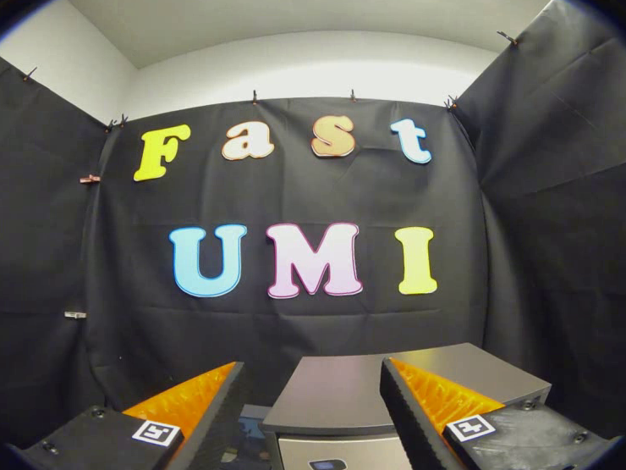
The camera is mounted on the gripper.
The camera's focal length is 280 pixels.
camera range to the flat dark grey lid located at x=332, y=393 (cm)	33
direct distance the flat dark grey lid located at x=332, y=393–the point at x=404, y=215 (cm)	90
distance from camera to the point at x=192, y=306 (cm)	95
